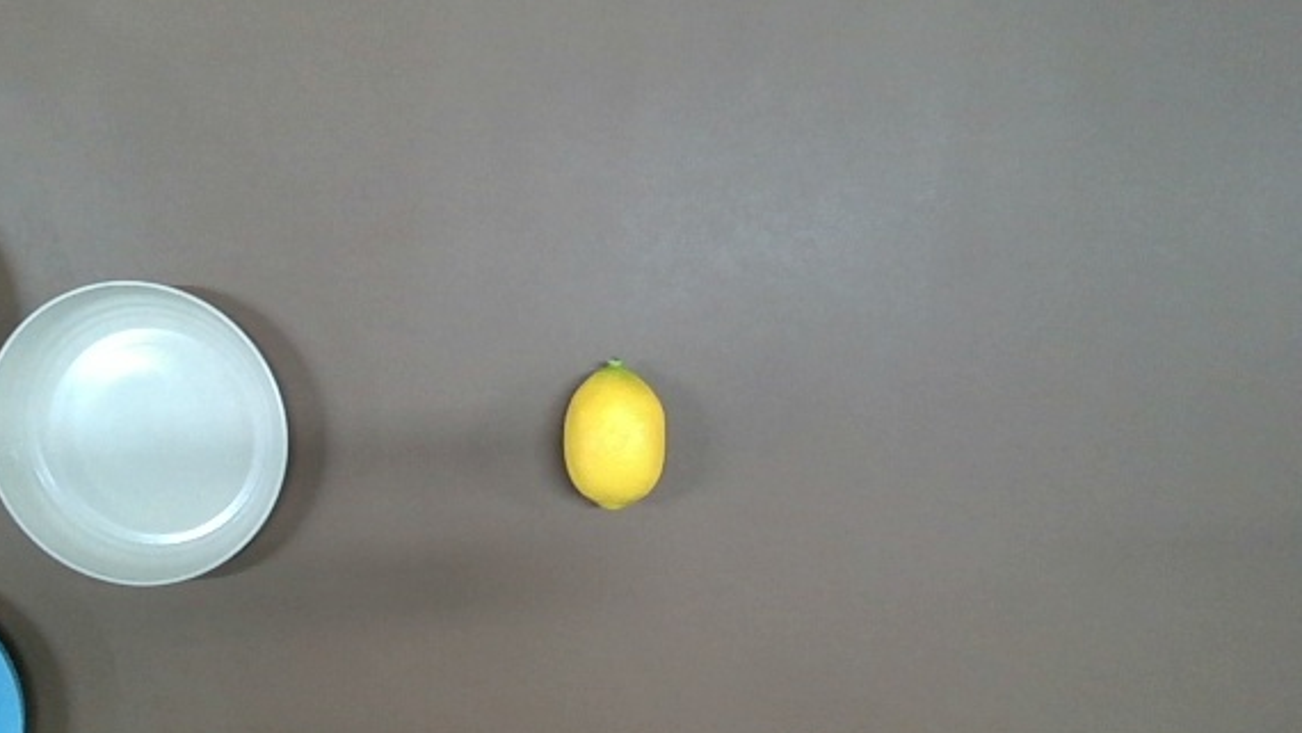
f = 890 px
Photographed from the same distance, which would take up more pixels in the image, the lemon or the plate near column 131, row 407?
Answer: the plate
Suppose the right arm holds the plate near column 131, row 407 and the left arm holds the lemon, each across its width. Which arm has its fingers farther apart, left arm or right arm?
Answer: right arm
